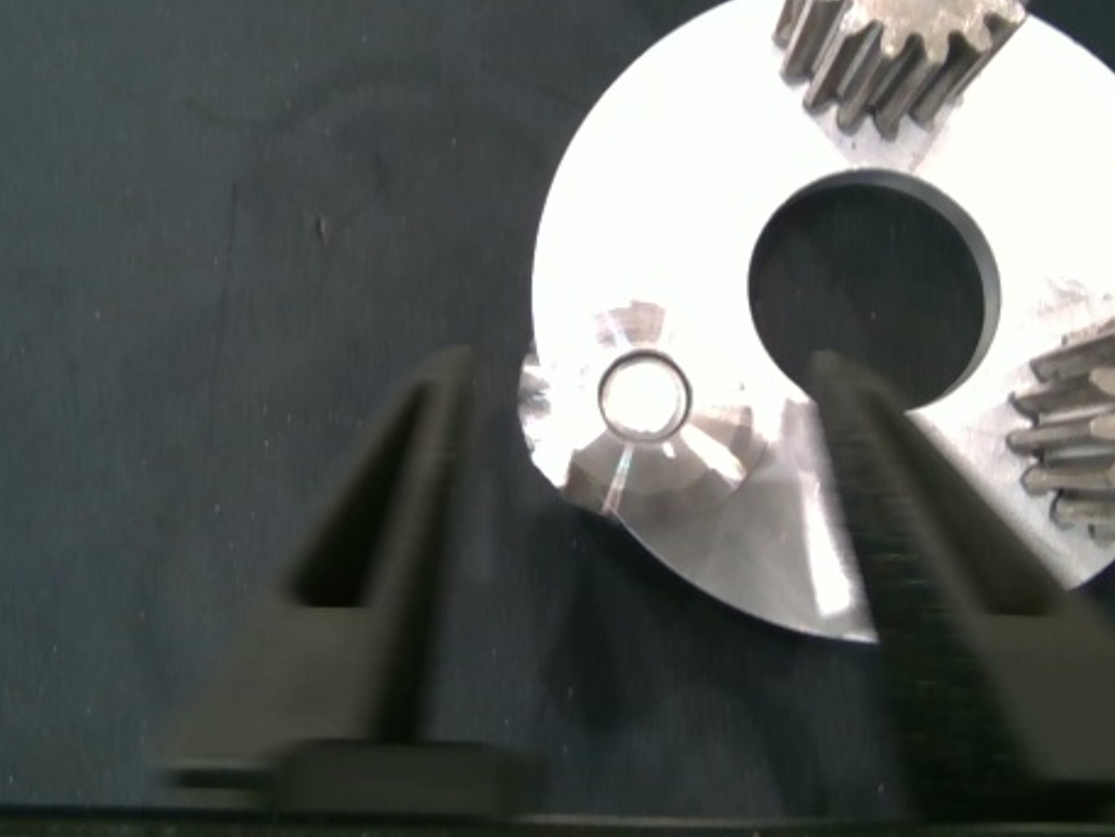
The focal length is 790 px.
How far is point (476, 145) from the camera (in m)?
0.18
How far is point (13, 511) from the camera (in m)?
0.17
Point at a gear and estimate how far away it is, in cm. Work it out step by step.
Pixel: (896, 23)
Edges: (781, 48), (999, 48)
Apparent span = 999 - 781 = 218 px
Physical span: about 4.0 cm
Distance from the camera = focal length * physical span / apparent span = 790 * 4.0 / 218 = 14.5 cm
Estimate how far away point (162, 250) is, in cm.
17.7
